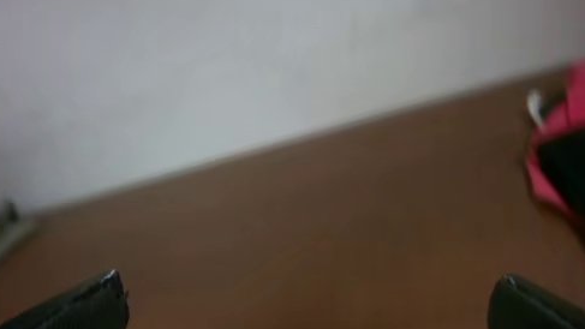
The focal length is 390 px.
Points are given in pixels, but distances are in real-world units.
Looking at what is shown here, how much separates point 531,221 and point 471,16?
33.0 cm

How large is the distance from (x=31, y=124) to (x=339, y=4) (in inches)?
22.09

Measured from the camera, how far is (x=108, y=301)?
8.9 centimetres

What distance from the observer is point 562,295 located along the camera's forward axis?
264 millimetres

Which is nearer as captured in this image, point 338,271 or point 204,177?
point 338,271

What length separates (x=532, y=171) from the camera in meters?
0.369

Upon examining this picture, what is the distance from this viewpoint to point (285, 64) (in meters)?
0.591

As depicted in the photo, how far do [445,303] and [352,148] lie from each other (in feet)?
0.965

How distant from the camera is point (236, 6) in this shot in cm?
55.6

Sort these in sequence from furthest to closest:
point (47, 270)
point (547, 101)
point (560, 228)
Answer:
point (47, 270)
point (547, 101)
point (560, 228)

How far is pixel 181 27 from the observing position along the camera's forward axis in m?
0.579

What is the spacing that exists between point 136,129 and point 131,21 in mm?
180

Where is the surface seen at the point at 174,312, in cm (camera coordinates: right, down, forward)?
(-11.5, 14.6, 39.3)

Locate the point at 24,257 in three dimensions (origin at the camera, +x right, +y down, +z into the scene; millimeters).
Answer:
(-416, 144, 625)

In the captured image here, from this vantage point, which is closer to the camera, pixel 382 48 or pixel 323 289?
pixel 323 289

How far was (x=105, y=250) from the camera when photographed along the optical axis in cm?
55.5

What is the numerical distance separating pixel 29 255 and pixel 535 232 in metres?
0.691

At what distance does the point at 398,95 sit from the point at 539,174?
0.273 metres

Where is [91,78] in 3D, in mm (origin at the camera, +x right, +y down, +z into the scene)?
(-323, -139, 634)

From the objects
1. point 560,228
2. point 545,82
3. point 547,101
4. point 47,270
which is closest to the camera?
point 560,228

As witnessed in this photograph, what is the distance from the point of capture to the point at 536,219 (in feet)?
1.079

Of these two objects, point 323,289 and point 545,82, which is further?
point 545,82

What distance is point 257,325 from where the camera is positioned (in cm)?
34.1
